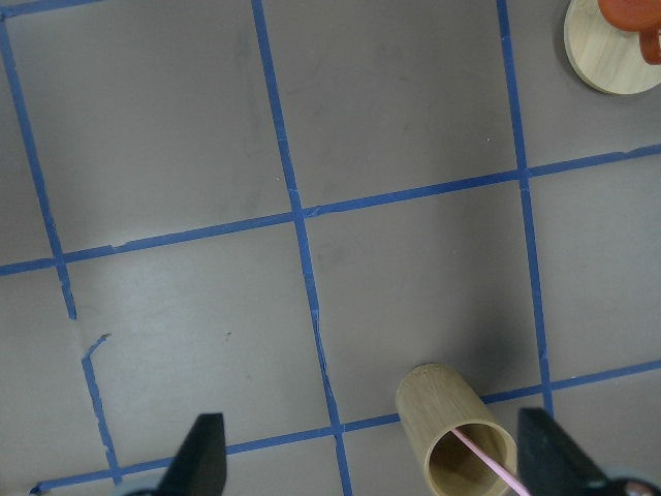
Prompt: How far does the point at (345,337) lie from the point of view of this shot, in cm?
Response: Approx. 51.4 cm

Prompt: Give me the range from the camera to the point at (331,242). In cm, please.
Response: Approx. 49.9 cm

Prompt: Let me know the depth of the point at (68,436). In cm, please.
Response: Approx. 51.2 cm

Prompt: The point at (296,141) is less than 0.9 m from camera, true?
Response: Yes

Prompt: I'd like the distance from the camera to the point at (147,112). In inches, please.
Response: Approx. 18.5 in

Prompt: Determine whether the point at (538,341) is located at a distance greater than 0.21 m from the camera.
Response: Yes

